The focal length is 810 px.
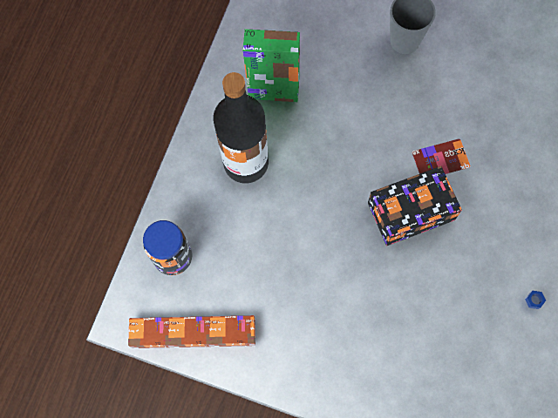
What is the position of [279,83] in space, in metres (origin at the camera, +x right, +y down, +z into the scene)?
(0.001, -0.206, 1.335)

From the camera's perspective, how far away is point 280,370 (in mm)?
1266

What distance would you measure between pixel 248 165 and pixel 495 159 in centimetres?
41.9

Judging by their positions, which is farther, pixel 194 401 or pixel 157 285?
pixel 194 401

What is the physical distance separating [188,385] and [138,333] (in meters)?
0.83

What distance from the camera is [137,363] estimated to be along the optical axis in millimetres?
2059

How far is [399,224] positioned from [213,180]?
12.58 inches

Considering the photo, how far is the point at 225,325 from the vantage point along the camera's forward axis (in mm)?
1254

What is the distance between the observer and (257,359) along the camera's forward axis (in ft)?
4.17

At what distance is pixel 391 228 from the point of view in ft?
4.17

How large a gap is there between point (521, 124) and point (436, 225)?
241mm

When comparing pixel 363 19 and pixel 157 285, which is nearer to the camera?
pixel 157 285

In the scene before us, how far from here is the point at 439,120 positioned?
1.39 m

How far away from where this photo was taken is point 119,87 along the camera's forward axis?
2.29m

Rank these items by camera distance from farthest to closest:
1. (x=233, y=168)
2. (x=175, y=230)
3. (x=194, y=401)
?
(x=194, y=401) > (x=233, y=168) > (x=175, y=230)

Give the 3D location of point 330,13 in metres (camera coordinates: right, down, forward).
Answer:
(0.091, -0.349, 1.451)

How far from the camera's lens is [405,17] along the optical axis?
55.46 inches
